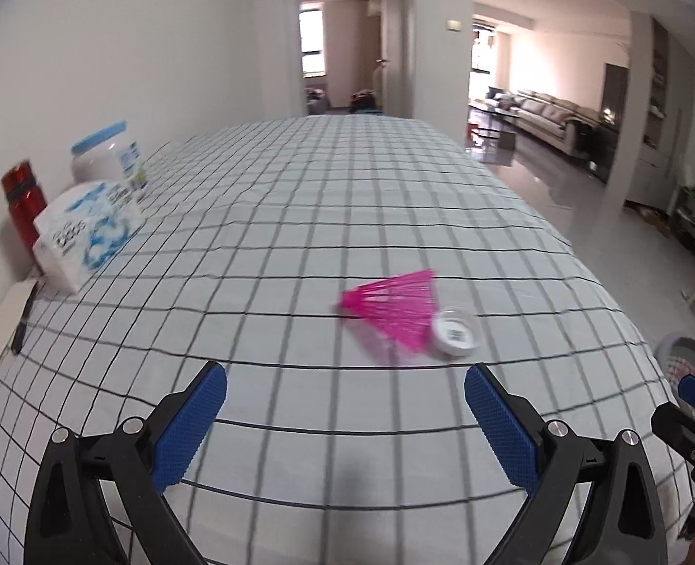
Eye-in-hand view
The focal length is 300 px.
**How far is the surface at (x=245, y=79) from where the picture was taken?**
Close to 1.384 m.

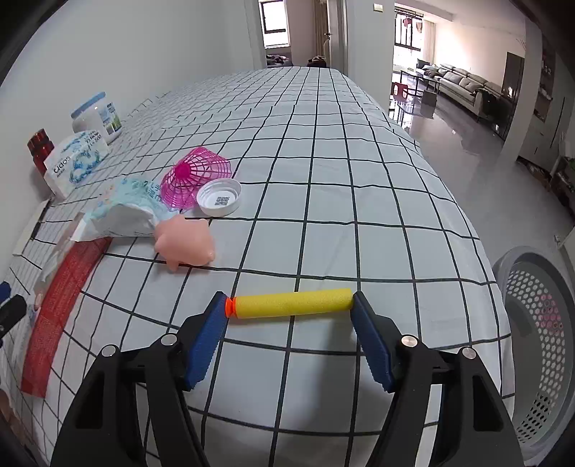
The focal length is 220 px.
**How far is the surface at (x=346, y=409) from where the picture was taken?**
Close to 0.088 m.

